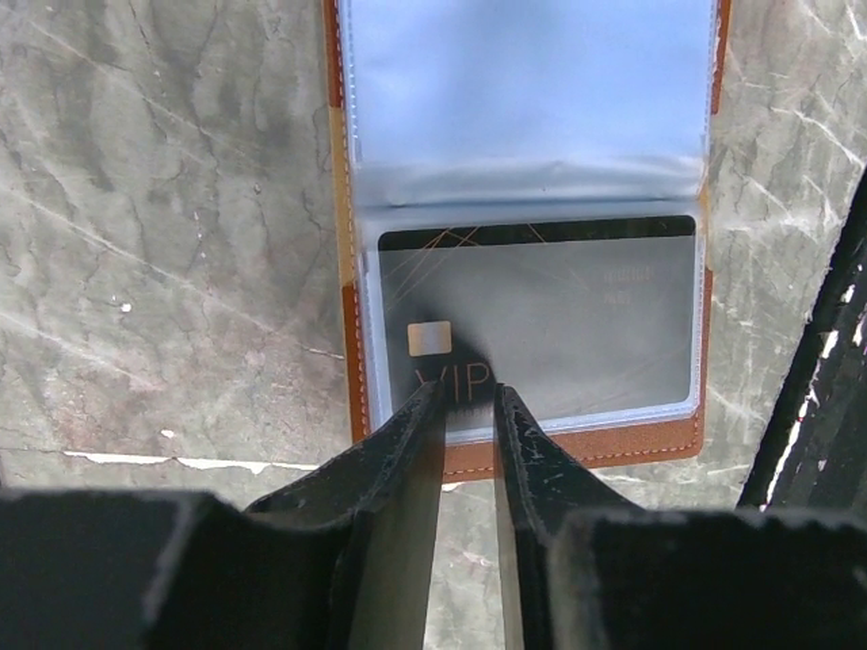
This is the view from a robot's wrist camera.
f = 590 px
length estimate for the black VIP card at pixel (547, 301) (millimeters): 86
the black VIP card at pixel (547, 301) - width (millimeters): 53
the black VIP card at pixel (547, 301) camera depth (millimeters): 155
